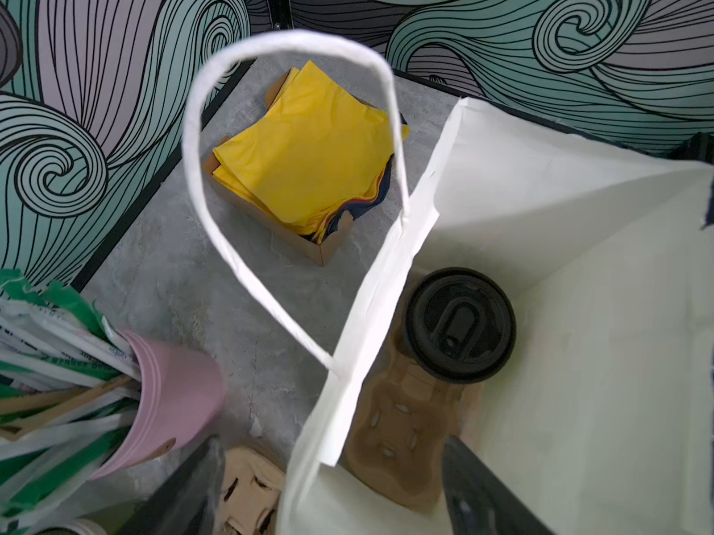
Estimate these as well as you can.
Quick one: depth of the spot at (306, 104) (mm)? 446 mm
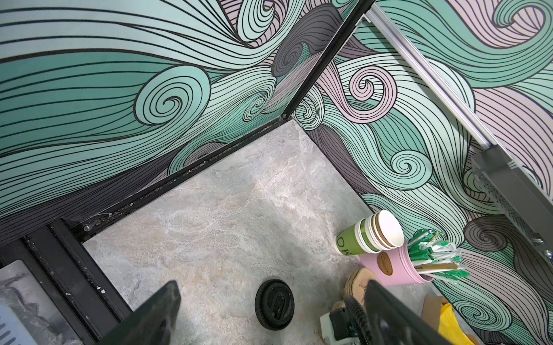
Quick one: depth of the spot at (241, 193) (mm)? 524 mm
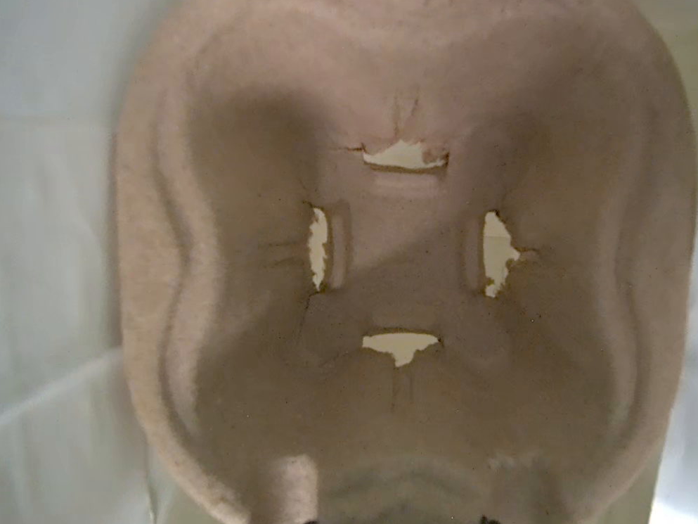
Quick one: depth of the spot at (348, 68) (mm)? 104 mm
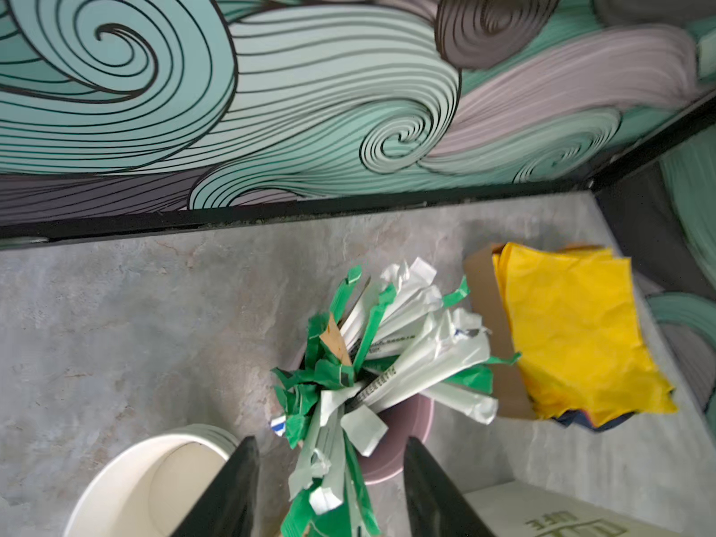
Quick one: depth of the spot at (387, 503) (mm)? 330 mm
